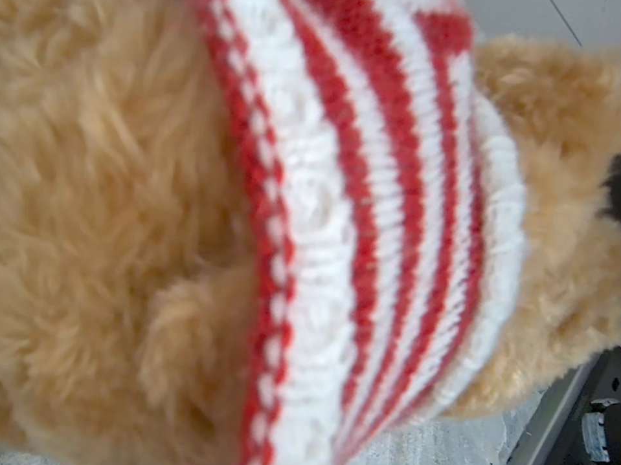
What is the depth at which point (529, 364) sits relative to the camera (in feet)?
0.462

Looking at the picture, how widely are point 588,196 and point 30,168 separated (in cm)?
13.3

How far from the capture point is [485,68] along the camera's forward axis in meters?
0.136

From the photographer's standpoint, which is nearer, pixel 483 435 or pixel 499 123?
pixel 499 123

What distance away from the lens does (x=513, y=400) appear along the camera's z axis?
14.4 cm

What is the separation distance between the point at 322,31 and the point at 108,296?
0.160 feet

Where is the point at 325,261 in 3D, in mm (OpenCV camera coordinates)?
(1, 4, 57)

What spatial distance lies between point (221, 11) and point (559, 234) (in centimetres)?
10.4

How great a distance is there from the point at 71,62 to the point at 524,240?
0.322 ft

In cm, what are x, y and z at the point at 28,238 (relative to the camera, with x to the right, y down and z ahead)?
(-4.5, 0.0, 6.1)

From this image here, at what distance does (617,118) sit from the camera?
0.131 meters

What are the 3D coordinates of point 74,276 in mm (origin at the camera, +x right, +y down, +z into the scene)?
(-37, 6, 62)

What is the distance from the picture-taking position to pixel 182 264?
64 millimetres

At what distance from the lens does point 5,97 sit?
63mm

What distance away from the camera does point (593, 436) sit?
1.214ft

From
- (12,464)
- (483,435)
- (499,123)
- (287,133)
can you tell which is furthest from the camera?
(483,435)

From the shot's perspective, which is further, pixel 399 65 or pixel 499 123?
pixel 499 123

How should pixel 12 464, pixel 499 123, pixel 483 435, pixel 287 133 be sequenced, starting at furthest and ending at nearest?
pixel 483 435, pixel 12 464, pixel 499 123, pixel 287 133

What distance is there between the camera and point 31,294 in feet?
0.200

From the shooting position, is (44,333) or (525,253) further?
(525,253)

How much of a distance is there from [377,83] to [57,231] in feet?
0.174

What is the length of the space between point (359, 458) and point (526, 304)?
16.3 centimetres

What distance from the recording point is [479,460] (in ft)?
1.030
